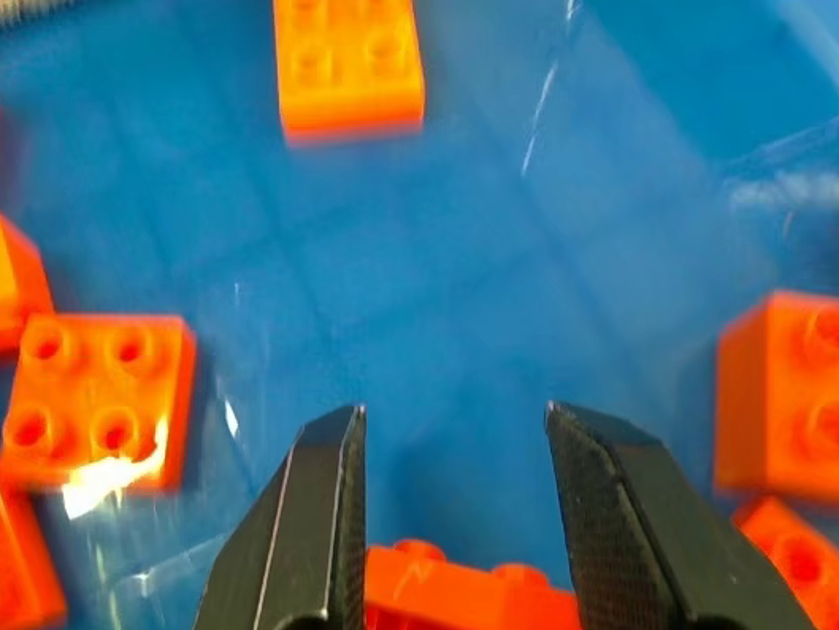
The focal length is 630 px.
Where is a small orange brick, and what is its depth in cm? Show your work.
Position in the image: (102, 392)
Opposite edges: (12, 398), (189, 405)
Size in the image = sqrt((189 - 12)**2 + (405 - 398)**2) = 177 px
True size ~ 3.3 cm
Depth = focal length * true size / size in the image = 630 * 3.3 / 177 = 11.7 cm
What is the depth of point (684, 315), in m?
0.135
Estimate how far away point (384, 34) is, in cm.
15.0
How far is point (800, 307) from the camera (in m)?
0.112
